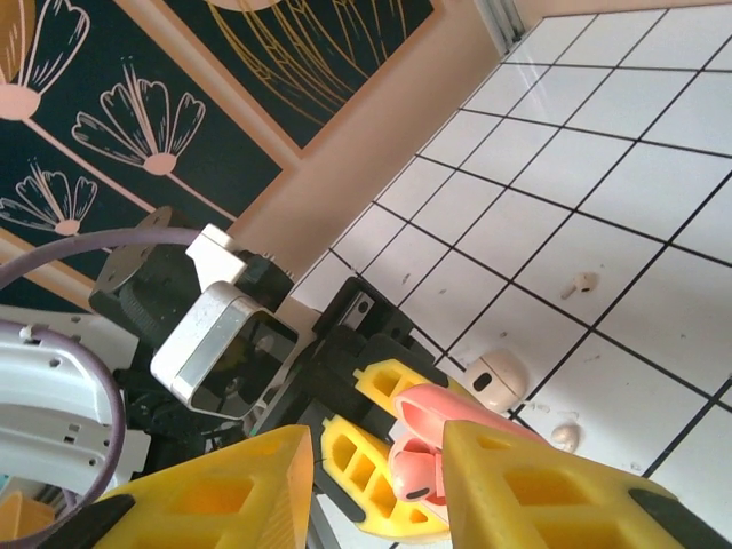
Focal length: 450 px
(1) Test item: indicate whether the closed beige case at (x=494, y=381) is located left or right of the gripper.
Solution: Right.
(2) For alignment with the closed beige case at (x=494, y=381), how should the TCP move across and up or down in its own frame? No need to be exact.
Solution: 11 cm to the right, 19 cm down.
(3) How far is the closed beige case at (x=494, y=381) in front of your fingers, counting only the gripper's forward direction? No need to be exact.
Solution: 25 cm.
